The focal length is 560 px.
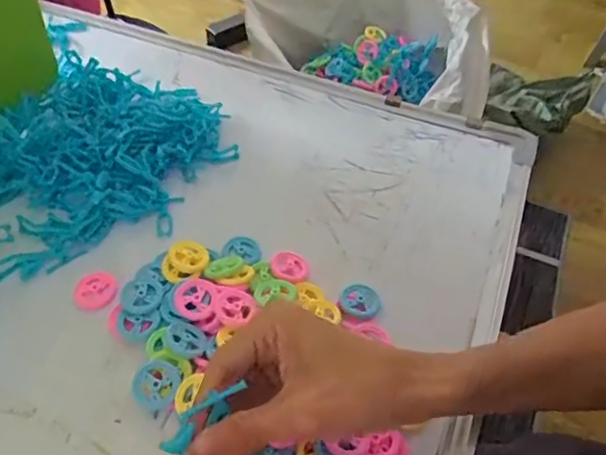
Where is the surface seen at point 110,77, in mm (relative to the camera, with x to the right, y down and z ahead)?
(-187, -145, 539)

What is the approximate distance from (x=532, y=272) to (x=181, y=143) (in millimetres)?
847

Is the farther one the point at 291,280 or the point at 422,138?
the point at 422,138

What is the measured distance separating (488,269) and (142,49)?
0.434 m

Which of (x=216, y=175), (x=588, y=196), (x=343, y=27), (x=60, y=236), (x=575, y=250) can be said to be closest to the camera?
(x=60, y=236)

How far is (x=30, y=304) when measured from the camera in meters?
0.396

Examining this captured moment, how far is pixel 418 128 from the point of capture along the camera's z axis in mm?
552

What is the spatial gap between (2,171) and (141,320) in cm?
18.1

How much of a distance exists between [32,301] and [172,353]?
11.9 cm

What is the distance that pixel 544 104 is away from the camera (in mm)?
1164

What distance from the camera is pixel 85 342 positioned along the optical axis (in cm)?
38.0

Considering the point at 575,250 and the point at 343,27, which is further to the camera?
the point at 575,250

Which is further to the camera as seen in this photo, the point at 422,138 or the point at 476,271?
the point at 422,138

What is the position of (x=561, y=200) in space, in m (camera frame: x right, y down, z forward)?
(0.538, -0.055, 1.177)

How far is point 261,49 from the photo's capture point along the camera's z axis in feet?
2.253

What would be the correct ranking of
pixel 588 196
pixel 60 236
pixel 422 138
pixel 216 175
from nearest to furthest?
pixel 60 236
pixel 216 175
pixel 422 138
pixel 588 196

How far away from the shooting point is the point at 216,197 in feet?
1.555

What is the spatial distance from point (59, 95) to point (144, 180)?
154 millimetres

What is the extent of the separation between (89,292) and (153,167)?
0.120 m

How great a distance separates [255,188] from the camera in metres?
0.481

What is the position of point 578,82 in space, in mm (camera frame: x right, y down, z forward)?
(583, -307, 1200)

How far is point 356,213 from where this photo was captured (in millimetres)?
474

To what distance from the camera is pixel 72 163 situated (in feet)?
1.515
